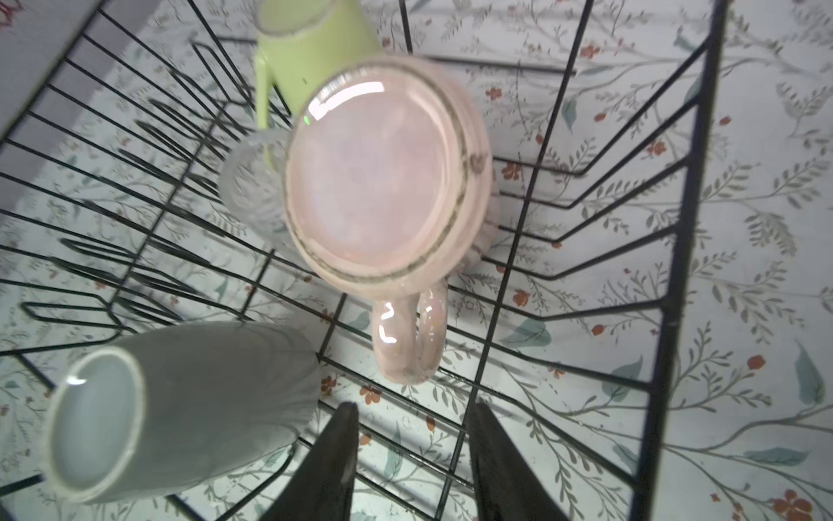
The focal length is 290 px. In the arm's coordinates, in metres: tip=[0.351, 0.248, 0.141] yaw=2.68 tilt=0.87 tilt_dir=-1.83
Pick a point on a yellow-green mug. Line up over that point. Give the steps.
Yellow-green mug: pixel (316, 37)
Where the gripper would land: (455, 400)
Gap right in the picture ≈ -0.054 m
Gap up in the picture ≈ 0.178 m
Picture right, in the arm's axes = (cos(yaw), sin(yaw)) = (cos(2.68), sin(2.68)) = (-0.895, 0.445)
Picture up, in the arm's axes = (-sin(yaw), cos(yaw)) = (-0.445, -0.895)
Move = gap right × picture right + gap up × picture up = -0.054 × (-0.895, 0.445) + 0.178 × (-0.445, -0.895) = (-0.031, -0.183) m
New position = tip + move = (0.351, 0.248) + (-0.031, -0.183) = (0.320, 0.065) m
Length of the move = √((-0.031)² + (-0.183)²) = 0.186 m
Lined up already (within 0.02 m)? 0.186 ≥ 0.02, so no
